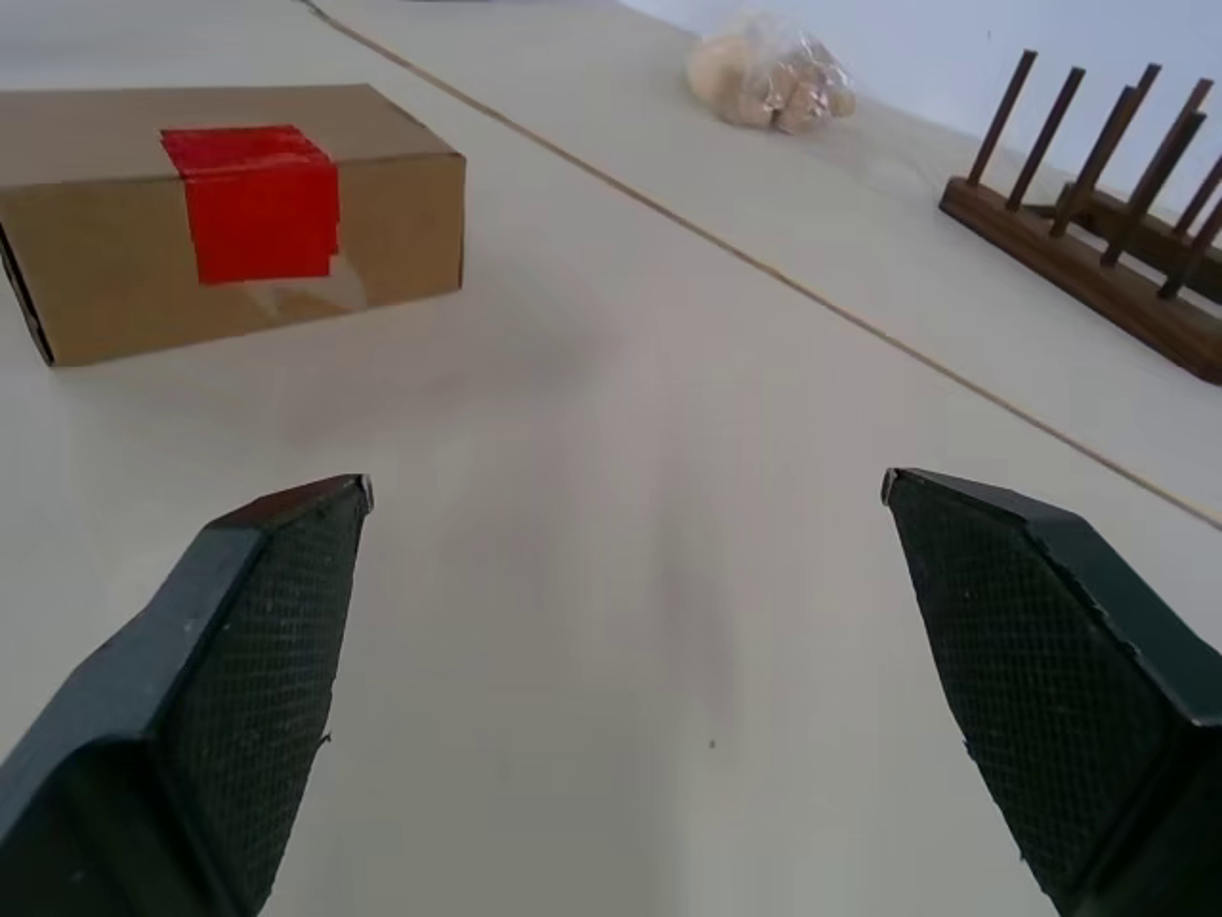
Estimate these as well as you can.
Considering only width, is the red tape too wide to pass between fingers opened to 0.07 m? No.
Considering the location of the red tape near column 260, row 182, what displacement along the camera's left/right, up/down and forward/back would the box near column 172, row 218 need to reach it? Right: 0.020 m, up: 0.012 m, forward: 0.007 m.
